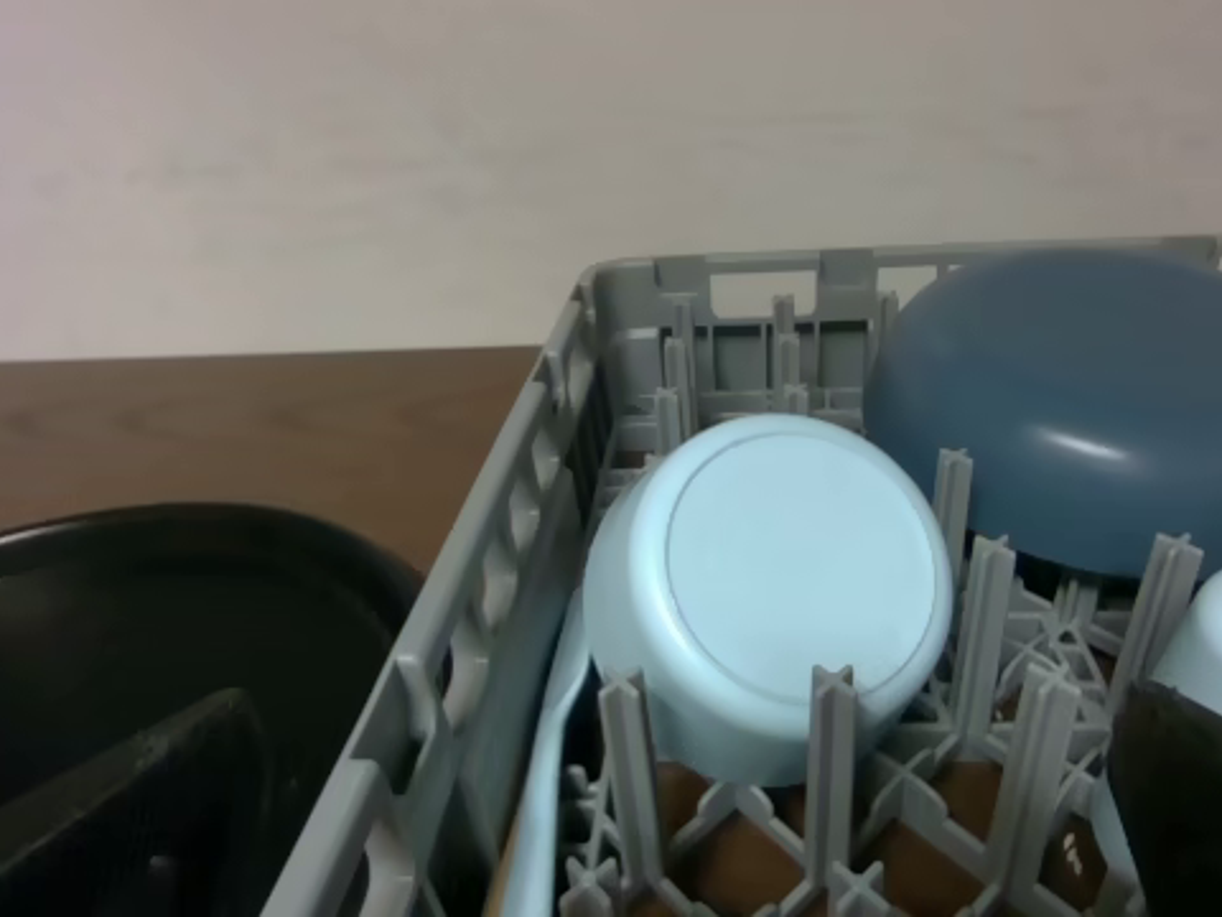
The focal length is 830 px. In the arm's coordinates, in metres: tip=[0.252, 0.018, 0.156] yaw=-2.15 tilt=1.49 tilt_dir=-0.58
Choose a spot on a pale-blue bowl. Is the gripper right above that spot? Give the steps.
Pale-blue bowl: pixel (770, 592)
Going straight down, the gripper lands: below the picture
Gap right in the picture: about 0.016 m
Gap up in the picture: about 0.117 m
Picture right, in the arm's axes = (cos(yaw), sin(yaw)) = (cos(-2.15), sin(-2.15)) = (-0.547, -0.837)
Picture up, in the arm's axes = (-sin(yaw), cos(yaw)) = (0.837, -0.547)
Move = gap right * picture right + gap up * picture up = 0.016 * (-0.547, -0.837) + 0.117 * (0.837, -0.547) = (0.089, -0.077) m
New position = tip + move = (0.252, 0.018) + (0.089, -0.077) = (0.341, -0.059) m
Length of the move = sqrt(0.089^2 + (-0.077)^2) = 0.118 m
Lined up (within 0.02 m)? 0.118 >= 0.02, so no
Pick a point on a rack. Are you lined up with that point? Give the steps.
Rack: pixel (490, 625)
Going straight down, the gripper lands: below the picture
Gap right in the picture: about -0.073 m
Gap up in the picture: about 0.139 m
Picture right, in the arm's axes = (cos(yaw), sin(yaw)) = (cos(-2.15), sin(-2.15)) = (-0.547, -0.837)
Picture up, in the arm's axes = (-sin(yaw), cos(yaw)) = (0.837, -0.547)
Move = gap right * picture right + gap up * picture up = -0.073 * (-0.547, -0.837) + 0.139 * (0.837, -0.547) = (0.156, -0.015) m
New position = tip + move = (0.252, 0.018) + (0.156, -0.015) = (0.408, 0.003) m
Length of the move = sqrt(0.156^2 + (-0.015)^2) = 0.157 m
Lined up (within 0.02 m)? 0.157 >= 0.02, so no
